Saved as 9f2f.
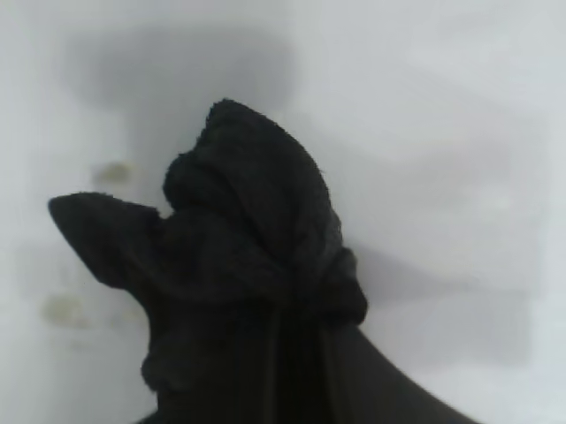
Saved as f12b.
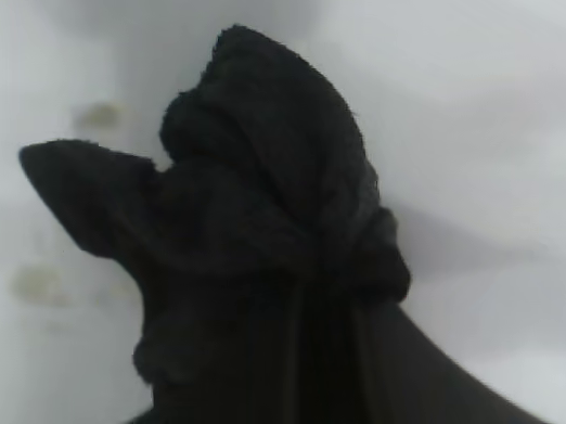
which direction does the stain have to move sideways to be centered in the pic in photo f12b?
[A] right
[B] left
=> A
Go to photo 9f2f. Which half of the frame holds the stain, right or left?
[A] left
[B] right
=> A
